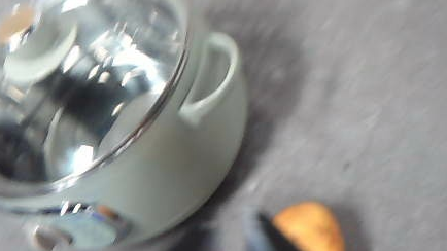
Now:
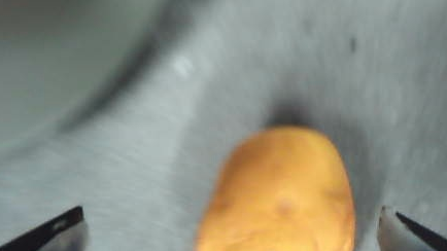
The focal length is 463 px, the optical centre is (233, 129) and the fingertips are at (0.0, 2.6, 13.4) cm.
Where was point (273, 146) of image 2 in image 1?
[291, 208]
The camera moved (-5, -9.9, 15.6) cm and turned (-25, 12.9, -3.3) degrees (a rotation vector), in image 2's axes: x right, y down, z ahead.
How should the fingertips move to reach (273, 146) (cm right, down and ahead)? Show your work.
Same point in image 1: (291, 208)
Lens distortion: small
With the camera's turn undone = (291, 208) rotated by (25, -12.9, 3.3) degrees = (186, 2)
Disparity in y = 2 - 146 = -144 px
Pixels from centre = 2 - 129 = -127 px
Depth = (focal length · move down - pixels from centre · move ahead) / disparity = (463 · (-9.9) - (-127) · 15.6) / (-144) = (-4583.7 - (-1981.2)) / (-144) = -2602.5 / (-144) = 18.1 cm
Right of the camera = (x - centre x) · depth / focal length = (273 - 233) · 18.1 / 463 = 1.6 cm
Down from the camera = (y - centre y) · depth / focal length = (146 - 129) · 18.1 / 463 = 0.7 cm
Offset = (right, down, depth) - fingertips = (1.6, 0.7, 18.1) - (0.0, 2.6, 13.4) = (1.6, -1.9, 4.7) cm
Is that point where the fingertips would close? no
